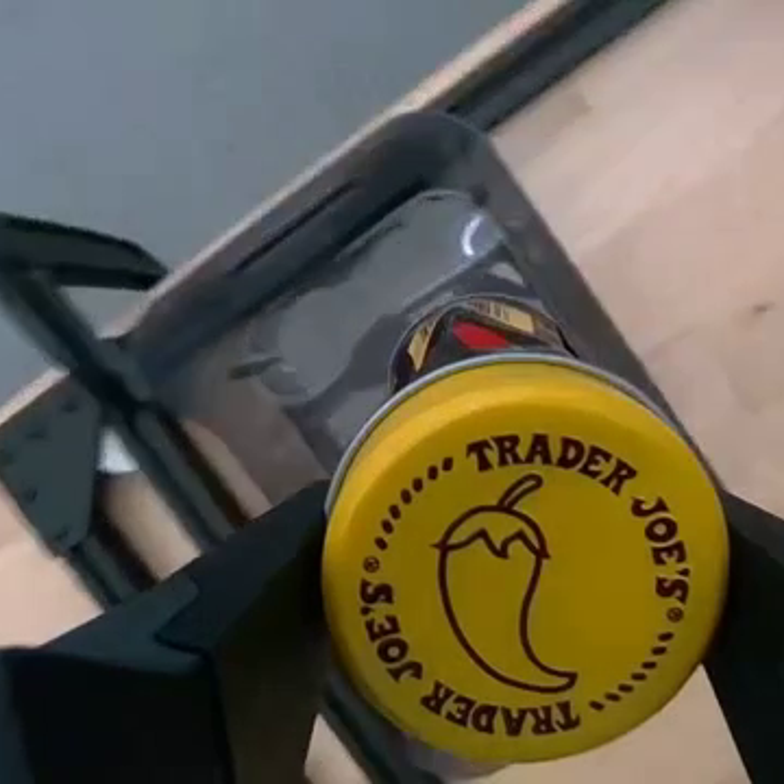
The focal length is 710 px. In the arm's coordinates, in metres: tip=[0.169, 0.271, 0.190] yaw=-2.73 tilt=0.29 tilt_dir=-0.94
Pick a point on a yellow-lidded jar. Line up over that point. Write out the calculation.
Yellow-lidded jar: at (523, 554)
Where the gripper would land: (506, 522)
Error right in the picture ≈ 0.002 m
Error up in the picture ≈ 0.004 m
Picture right, in the arm's axes = (cos(yaw), sin(yaw)) = (cos(-2.73), sin(-2.73)) = (-0.916, -0.400)
Picture up, in the arm's axes = (-sin(yaw), cos(yaw)) = (0.400, -0.916)
Move = error right × picture right + error up × picture up = 0.002 × (-0.916, -0.400) + 0.004 × (0.400, -0.916) = (0.000, -0.004) m
New position = tip + move = (0.169, 0.271) + (0.000, -0.004) = (0.169, 0.267) m
Length of the move = √(0.000² + (-0.004)²) = 0.004 m
Already lined up (within 0.02 m)? 0.004 < 0.02, so yes
